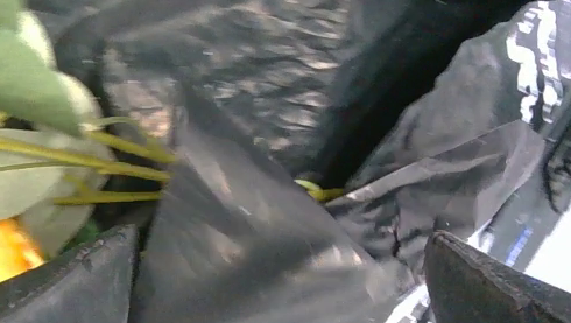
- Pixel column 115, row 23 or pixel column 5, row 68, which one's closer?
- Pixel column 5, row 68.
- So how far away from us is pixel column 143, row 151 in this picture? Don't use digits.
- Nineteen centimetres.
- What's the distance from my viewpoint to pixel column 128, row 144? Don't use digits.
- Nineteen centimetres.
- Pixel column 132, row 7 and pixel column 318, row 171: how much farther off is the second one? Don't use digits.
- Eight centimetres.
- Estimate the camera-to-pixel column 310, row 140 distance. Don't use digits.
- Twenty-five centimetres.
